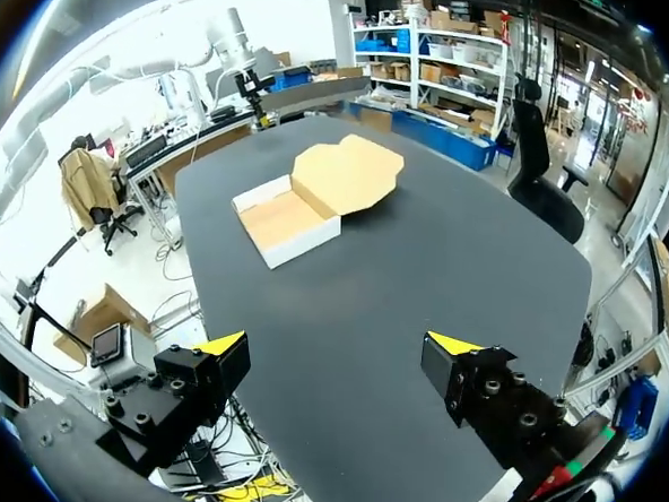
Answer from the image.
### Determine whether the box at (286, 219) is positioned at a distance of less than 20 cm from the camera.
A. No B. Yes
A. No

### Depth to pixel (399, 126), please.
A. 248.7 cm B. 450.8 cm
A. 248.7 cm

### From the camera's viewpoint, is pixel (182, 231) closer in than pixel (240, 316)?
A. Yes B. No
B. No

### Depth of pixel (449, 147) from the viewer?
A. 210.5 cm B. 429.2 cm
A. 210.5 cm

